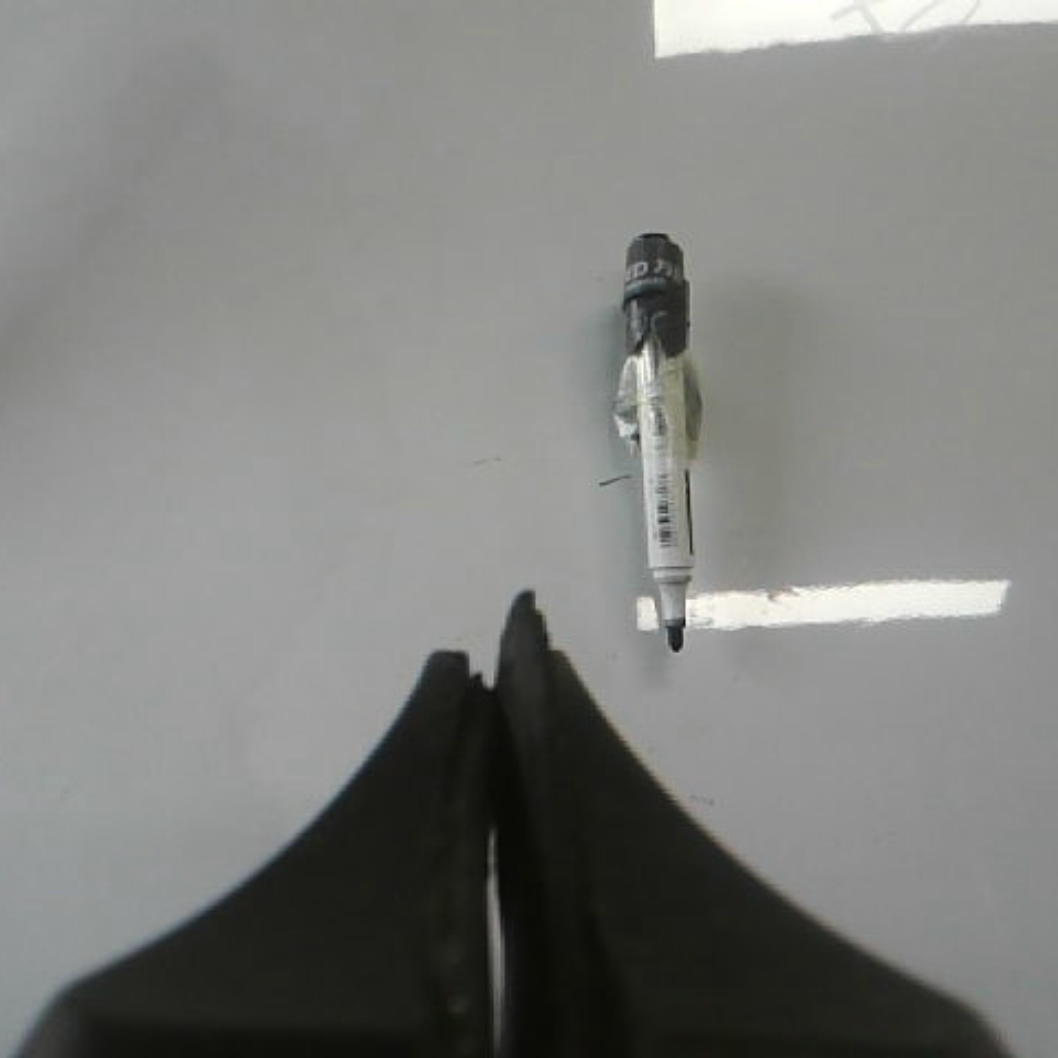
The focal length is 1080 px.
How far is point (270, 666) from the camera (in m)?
0.369
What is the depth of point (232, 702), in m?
0.368
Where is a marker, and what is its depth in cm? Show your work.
Location: (666, 463)
Edge pixels: (657, 234), (657, 620)
Span in pixels = 620 - 234 = 386 px
Actual span ≈ 12.9 cm
Depth = focal length * actual span / span in pixels = 1080 * 12.9 / 386 = 36.1 cm
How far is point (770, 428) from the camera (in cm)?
37.3
